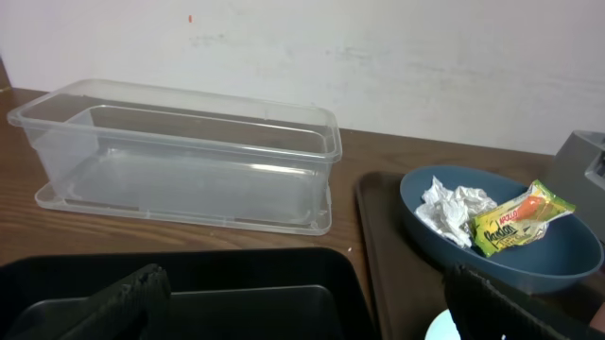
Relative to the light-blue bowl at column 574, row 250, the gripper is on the left.
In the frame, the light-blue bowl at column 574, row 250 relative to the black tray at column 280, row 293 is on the right.
